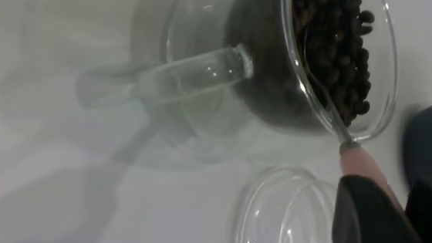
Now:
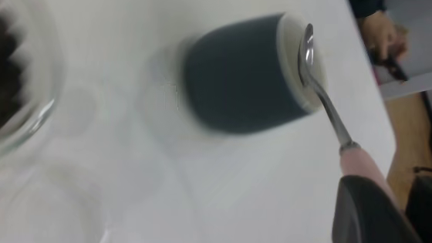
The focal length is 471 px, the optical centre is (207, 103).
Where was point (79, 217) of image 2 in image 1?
[316, 234]
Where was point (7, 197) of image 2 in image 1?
[276, 195]
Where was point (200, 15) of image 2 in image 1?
[423, 90]
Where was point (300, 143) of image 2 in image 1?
out of view
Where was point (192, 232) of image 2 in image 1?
out of view
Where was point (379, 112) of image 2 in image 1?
out of view
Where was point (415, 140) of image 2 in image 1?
out of view
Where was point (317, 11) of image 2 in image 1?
out of view
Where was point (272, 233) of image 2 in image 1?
out of view
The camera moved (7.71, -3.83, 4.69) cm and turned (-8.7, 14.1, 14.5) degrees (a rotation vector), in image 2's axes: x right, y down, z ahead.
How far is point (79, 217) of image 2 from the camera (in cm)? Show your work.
Match in image 1: (316, 234)
Lens distortion: small
With the camera's turn undone = (316, 234) rotated by (8.7, -14.1, -14.5) degrees = (217, 142)
Disparity in x = 217 − 79 = 138 px
Pixels from centre = 217 − 207 = 10 px
Depth = (focal length × move right − pixels from centre × move ahead) ÷ disparity = (471 × 7.71 − 10 × 4.69) ÷ 138 = (3631.41 − 46.9) ÷ 138 = 3584.51 ÷ 138 = 26.0 cm
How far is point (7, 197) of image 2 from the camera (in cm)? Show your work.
Match in image 1: (276, 195)
Lens distortion: small
With the camera's turn undone = (276, 195) rotated by (8.7, -14.1, -14.5) degrees = (172, 117)
Disparity in x = 172 − 7 = 165 px
Pixels from centre = 172 − 207 = -35 px
Depth = (focal length × move right − pixels from centre × move ahead) ÷ disparity = (471 × 7.71 − (-35) × 4.69) ÷ 165 = (3631.41 − (-164.15)) ÷ 165 = 3795.56 ÷ 165 = 23.0 cm
